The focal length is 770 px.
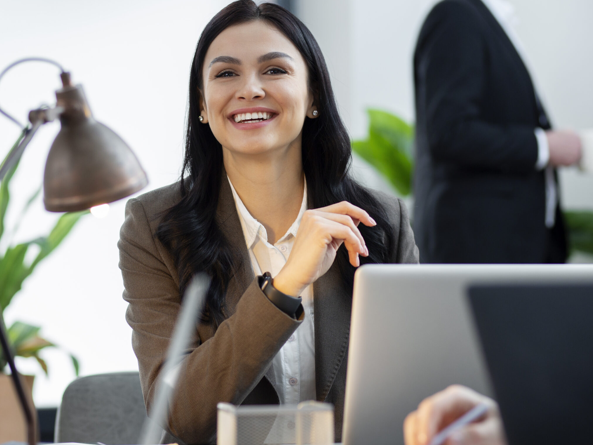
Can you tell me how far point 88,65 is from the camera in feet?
11.5

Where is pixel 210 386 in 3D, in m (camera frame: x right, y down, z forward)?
(-0.14, 0.26, 1.22)

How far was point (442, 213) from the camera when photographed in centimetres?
232

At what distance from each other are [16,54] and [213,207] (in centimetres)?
211

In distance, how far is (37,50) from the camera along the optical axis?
337 centimetres

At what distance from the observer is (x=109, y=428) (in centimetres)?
148

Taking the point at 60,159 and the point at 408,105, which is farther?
the point at 408,105

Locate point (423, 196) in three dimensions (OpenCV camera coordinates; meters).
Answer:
(0.40, -0.08, 2.41)

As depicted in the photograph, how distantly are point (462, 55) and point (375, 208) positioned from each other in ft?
2.66

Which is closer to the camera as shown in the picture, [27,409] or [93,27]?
[27,409]

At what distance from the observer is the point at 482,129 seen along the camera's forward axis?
2.20 metres

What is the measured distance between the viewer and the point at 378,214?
1639mm

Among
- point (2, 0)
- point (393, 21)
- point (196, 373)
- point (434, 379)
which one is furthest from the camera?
point (393, 21)

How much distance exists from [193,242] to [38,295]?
2.06 meters

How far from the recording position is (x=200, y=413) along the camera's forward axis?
4.05ft

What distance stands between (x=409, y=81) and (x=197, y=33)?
3.68ft

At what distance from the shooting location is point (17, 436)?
277 centimetres

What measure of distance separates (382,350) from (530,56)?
10.5ft

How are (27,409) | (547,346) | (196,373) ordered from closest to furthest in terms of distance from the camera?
(547,346)
(27,409)
(196,373)

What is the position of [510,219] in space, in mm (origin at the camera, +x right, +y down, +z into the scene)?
(641, -8, 2290)

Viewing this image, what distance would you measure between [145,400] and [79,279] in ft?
7.07

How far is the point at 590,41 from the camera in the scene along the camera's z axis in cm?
339
